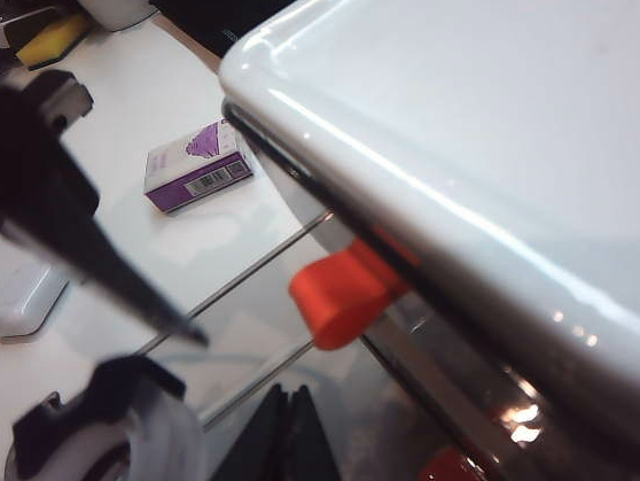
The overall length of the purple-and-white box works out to 3.0 inches.
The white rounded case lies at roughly 13.7 inches from the camera.
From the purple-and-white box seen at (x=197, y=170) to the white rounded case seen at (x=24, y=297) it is 5.5 inches.
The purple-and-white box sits 14.5 inches from the camera.
